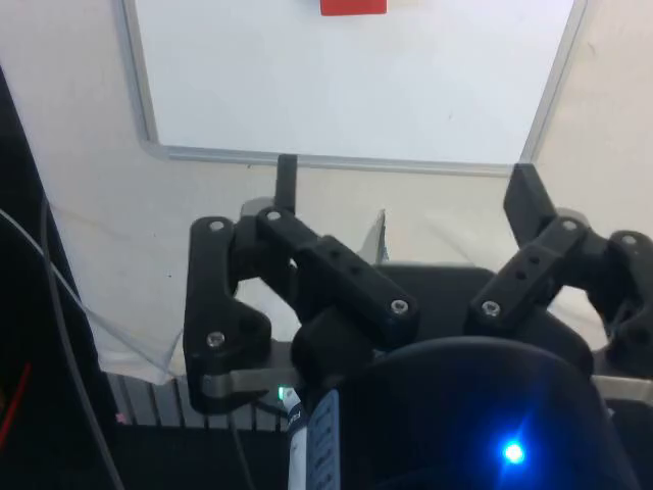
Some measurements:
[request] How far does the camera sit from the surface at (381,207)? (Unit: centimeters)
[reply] 68.2 cm
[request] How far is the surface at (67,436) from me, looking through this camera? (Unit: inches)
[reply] 40.8 in
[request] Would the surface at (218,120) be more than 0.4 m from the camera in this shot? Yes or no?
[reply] yes
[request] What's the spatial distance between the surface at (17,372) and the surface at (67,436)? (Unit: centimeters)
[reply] 13.6 cm
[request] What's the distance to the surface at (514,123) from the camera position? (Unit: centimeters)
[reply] 60.0 cm
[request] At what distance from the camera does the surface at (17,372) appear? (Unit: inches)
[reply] 41.0 in
